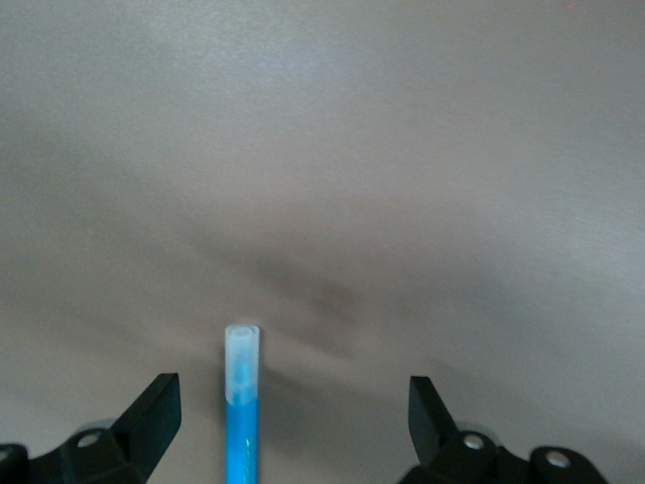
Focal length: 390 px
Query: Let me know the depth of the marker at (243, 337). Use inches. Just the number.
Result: 7.2
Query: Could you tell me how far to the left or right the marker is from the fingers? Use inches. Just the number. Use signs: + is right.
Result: -1.1
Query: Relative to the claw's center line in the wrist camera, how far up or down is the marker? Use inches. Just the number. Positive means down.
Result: -0.5
